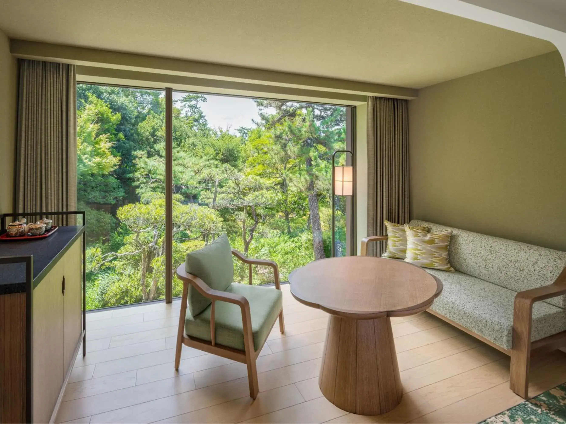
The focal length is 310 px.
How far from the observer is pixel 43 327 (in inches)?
55.5

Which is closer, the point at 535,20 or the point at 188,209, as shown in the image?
the point at 535,20

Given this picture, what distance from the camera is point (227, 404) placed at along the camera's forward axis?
6.18 ft

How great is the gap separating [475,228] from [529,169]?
78 centimetres

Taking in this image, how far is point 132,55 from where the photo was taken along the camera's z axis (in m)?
2.75

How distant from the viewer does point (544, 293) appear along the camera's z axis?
195 centimetres

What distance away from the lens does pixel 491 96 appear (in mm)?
3009

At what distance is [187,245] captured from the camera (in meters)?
3.57

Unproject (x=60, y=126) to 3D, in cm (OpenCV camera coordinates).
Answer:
(-193, -74, 277)

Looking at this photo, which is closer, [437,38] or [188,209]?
[437,38]

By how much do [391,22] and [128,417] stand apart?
297 centimetres

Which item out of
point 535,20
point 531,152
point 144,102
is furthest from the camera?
point 144,102

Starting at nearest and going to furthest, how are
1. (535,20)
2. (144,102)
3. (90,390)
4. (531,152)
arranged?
1. (535,20)
2. (90,390)
3. (531,152)
4. (144,102)

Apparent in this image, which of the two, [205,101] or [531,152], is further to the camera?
[205,101]

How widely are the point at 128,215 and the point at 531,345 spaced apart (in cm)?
357

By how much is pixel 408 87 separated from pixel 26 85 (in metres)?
3.84

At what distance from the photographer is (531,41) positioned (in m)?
2.35

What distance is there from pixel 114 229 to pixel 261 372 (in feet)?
6.92

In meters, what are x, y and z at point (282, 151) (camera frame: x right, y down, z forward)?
(0.00, -0.77, 3.97)

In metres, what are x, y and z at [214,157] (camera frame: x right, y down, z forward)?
(-0.80, -0.65, 3.72)

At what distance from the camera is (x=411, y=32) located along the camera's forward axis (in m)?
2.26

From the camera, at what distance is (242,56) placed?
278cm

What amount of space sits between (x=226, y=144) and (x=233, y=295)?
230 centimetres
